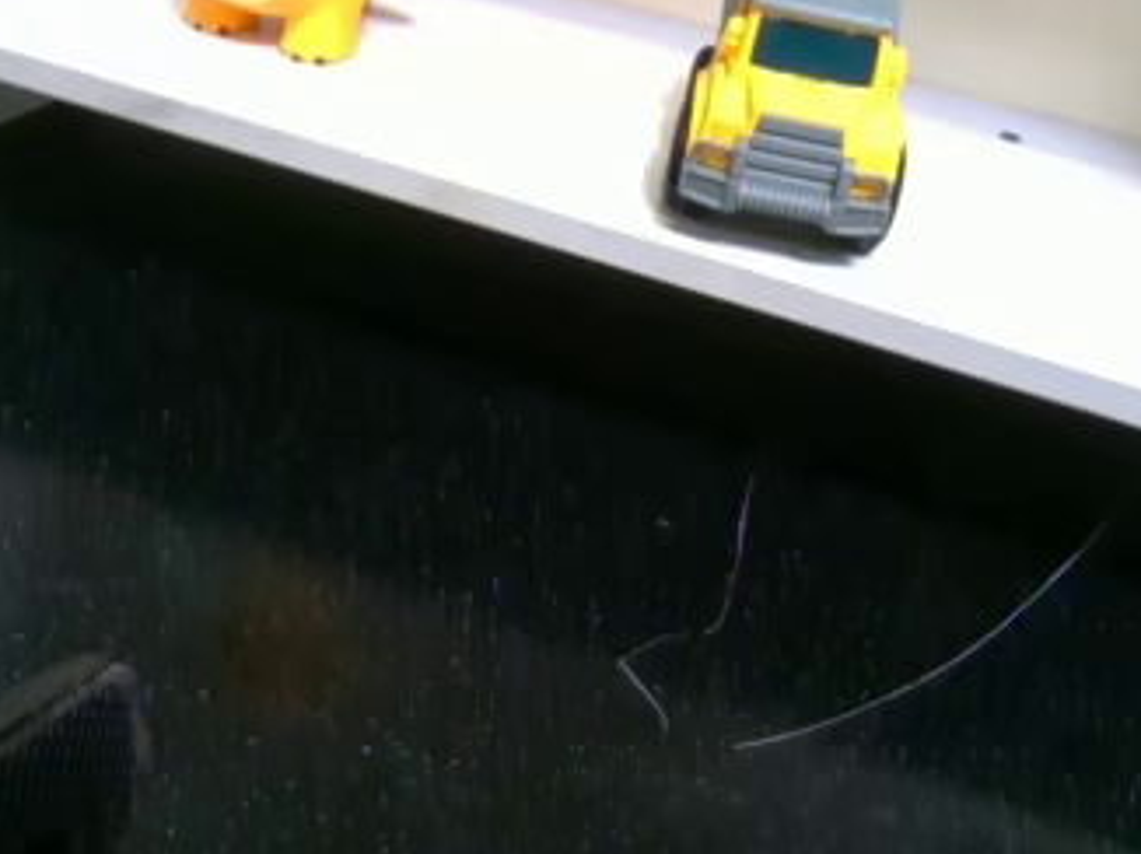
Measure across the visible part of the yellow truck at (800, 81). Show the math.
True span ~ 5.5 cm
Edge pixels: (698, 60), (897, 101)
Span in the image = sqrt((897 - 698)**2 + (101 - 60)**2) = 203 px
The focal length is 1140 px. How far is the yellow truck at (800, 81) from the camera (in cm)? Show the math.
Depth = focal length * true span / span in the image = 1140 * 5.5 / 203 = 30.9 cm
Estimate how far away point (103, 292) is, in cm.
41.0
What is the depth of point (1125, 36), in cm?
42.4
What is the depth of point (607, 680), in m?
0.300
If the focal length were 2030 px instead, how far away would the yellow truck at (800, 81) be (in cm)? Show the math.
Depth = focal length * true span / span in the image = 2030 * 5.5 / 203 = 55.0 cm
